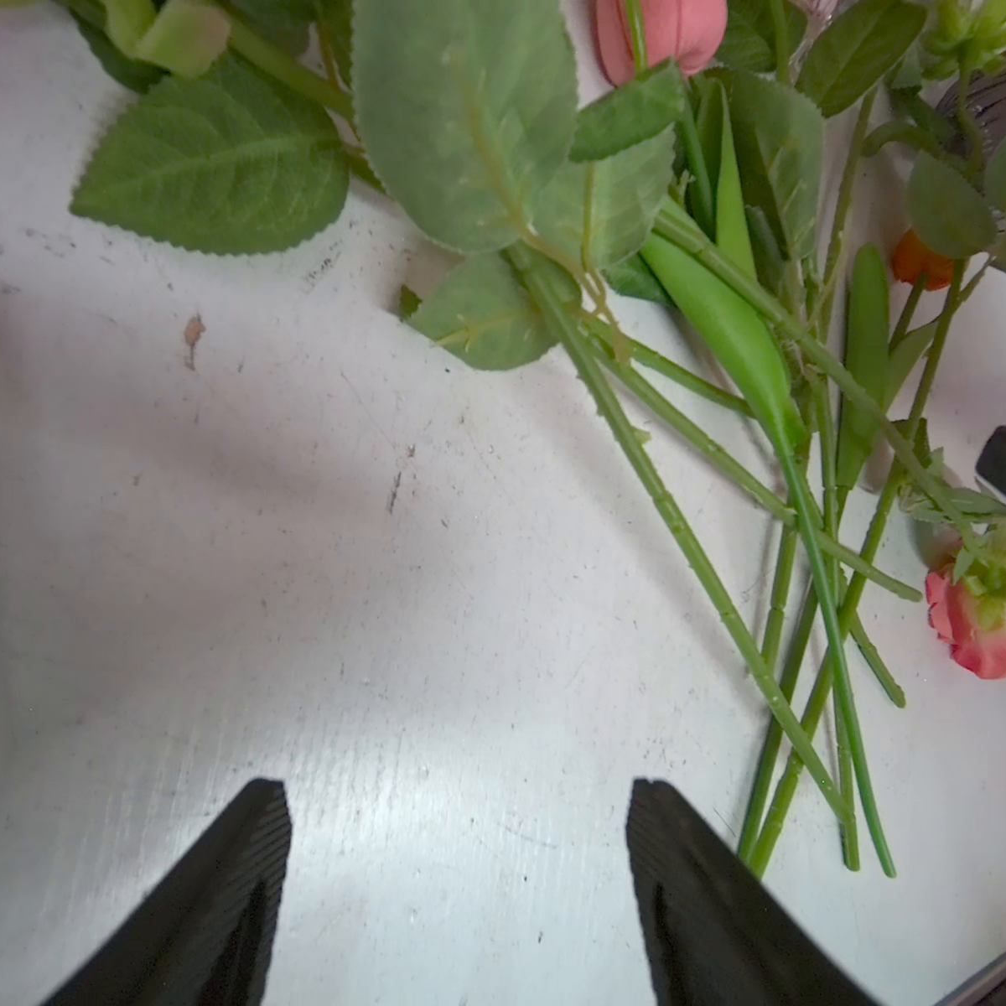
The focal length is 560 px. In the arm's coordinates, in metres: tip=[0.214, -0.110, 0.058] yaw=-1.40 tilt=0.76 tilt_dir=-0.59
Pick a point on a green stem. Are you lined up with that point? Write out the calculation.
Green stem: pixel (521, 256)
Where the gripper would land if lowered straight down: (343, 726)
Offset right in the picture ≈ 0.026 m
Offset up in the picture ≈ 0.101 m
Picture right, in the arm's axes = (cos(yaw), sin(yaw)) = (cos(-1.40), sin(-1.40)) = (0.170, -0.985)
Picture up, in the arm's axes = (-sin(yaw), cos(yaw)) = (0.985, 0.170)
Move = offset right × picture right + offset up × picture up = 0.026 × (0.170, -0.985) + 0.101 × (0.985, 0.170) = (0.104, -0.008) m
Target = tip + move = (0.214, -0.110) + (0.104, -0.008) = (0.318, -0.118) m
Distance to move = √(0.104² + (-0.008)²) = 0.104 m
Lined up (within 0.02 m)? 0.104 ≥ 0.02, so no
